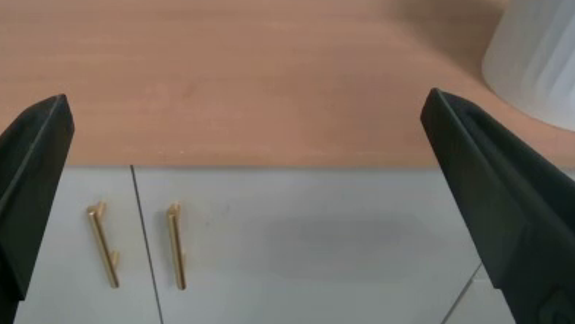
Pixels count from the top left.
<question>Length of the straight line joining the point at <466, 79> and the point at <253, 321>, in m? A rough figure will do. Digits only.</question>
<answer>0.45</answer>
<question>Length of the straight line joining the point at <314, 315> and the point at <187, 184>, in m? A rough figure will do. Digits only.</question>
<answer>0.36</answer>
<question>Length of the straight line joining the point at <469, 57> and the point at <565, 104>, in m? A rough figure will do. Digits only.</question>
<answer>0.13</answer>
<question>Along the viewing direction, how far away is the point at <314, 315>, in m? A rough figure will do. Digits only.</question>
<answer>0.73</answer>
